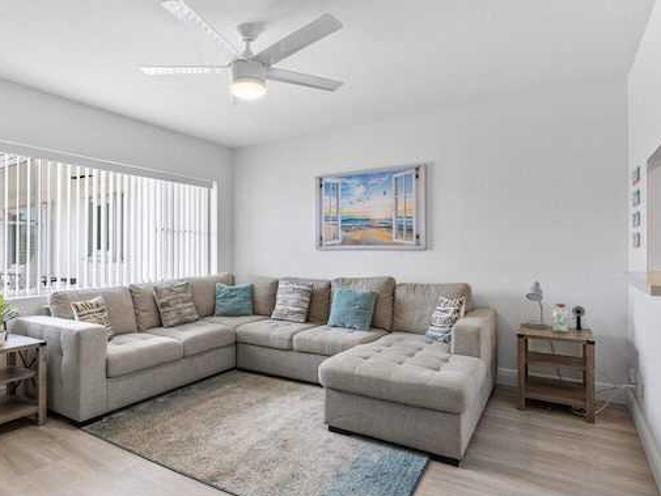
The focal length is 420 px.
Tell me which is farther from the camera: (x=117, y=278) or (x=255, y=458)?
(x=117, y=278)

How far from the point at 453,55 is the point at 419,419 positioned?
243 cm

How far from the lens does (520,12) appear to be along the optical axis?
8.03 ft

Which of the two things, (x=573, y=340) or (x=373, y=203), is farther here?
(x=373, y=203)

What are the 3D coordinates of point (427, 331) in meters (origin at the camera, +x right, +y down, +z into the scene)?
(0.86, 0.76, 3.84)

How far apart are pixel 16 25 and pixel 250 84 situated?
145 centimetres

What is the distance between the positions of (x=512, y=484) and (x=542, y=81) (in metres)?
2.98

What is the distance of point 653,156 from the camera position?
2.52 m

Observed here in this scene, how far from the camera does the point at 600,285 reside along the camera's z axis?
143 inches

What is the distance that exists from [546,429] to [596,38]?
8.50 ft

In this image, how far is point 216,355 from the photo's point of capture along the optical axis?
12.9ft

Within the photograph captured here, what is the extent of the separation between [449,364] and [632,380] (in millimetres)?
1541

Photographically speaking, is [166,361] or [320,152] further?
[320,152]

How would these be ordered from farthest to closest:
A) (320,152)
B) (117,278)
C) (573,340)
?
(320,152), (117,278), (573,340)

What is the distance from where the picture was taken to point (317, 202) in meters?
4.90

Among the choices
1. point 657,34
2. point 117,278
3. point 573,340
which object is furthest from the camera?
point 117,278

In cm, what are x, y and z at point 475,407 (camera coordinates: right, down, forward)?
(94, 104, 280)

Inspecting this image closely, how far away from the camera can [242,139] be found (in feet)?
16.7

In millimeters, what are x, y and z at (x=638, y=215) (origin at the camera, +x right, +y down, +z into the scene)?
(2122, -227, 3065)

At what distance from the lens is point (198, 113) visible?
4056 millimetres

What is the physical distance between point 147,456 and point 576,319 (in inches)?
132

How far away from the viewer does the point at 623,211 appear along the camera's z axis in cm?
354

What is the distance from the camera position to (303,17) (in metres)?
2.39
